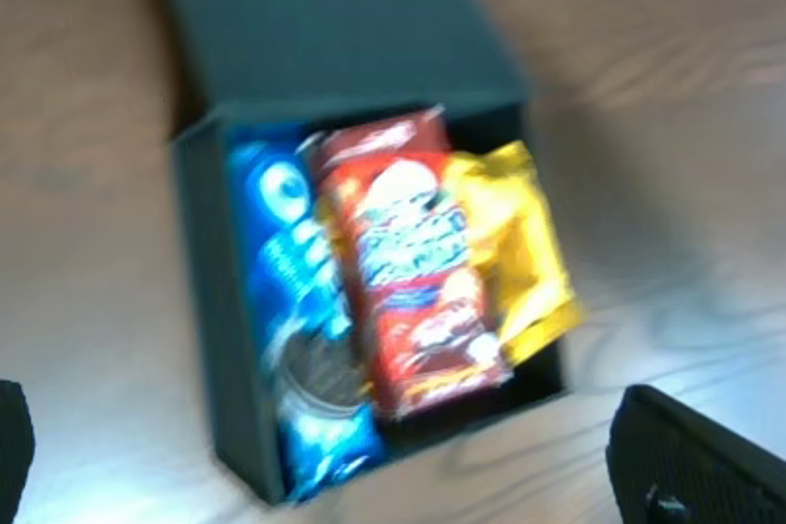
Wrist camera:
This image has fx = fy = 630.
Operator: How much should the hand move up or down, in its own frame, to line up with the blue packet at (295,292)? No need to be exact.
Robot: down by 10cm
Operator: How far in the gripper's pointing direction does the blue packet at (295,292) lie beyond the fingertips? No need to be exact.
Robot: 18cm
